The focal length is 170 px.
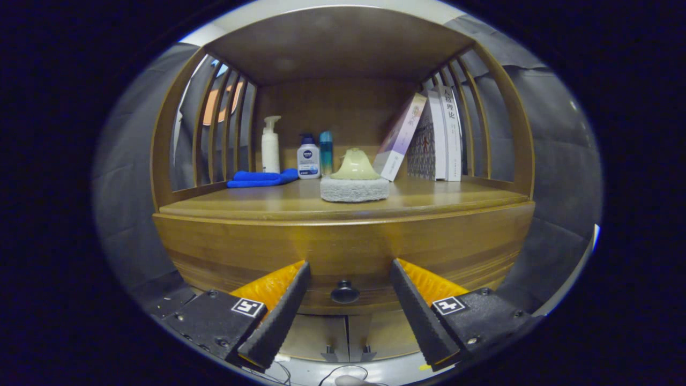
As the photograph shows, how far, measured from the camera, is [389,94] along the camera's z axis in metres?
0.426

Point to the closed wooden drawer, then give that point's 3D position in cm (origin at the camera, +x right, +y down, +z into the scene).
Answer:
[343, 244], at (-0.4, 4.6, 13.9)

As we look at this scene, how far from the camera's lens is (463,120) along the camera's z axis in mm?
274

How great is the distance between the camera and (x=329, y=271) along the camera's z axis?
144 mm

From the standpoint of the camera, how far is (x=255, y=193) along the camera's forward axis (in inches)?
9.57

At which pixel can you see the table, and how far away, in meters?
(278, 201), 0.186 meters

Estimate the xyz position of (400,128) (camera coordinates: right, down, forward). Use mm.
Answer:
(107, -157, 318)

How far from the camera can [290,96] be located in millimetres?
417

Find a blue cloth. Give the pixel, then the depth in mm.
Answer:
(261,178), 331 mm

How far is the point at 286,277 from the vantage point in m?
0.111

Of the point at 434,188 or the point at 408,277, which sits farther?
the point at 434,188

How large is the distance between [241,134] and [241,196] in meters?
0.292

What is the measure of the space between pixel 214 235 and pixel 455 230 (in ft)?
0.800

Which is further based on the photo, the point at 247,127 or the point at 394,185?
the point at 247,127

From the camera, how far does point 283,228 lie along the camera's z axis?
0.135 meters

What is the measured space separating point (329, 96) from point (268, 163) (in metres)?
0.283

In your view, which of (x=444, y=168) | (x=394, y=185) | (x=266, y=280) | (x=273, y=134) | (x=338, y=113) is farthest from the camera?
(x=338, y=113)

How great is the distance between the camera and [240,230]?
0.134 metres

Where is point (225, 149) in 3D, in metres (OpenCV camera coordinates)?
(-0.276, -0.119, 0.301)

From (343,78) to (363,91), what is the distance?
0.282 ft
